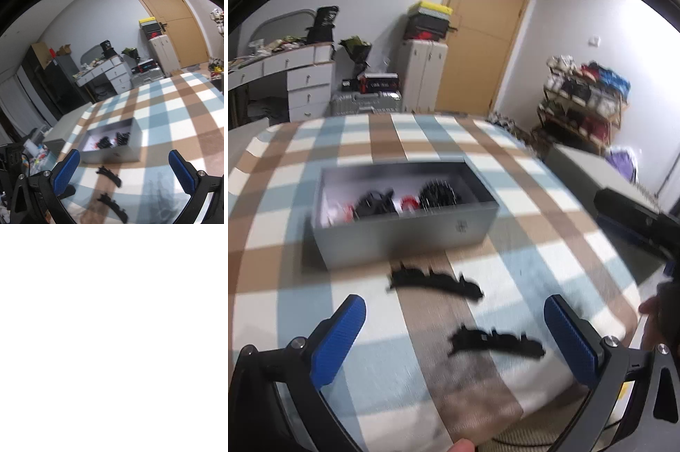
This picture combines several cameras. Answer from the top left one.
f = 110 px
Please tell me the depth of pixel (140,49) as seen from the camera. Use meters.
Around 1.71 m.
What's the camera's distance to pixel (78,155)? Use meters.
0.11 m, roughly.
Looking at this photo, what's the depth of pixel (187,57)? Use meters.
The camera is 1.48 m from pixel (187,57).
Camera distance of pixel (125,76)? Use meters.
I'd say 1.65 m.
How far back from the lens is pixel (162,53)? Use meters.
I'd estimate 1.23 m.
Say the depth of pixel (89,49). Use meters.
It's roughly 1.92 m from the lens.
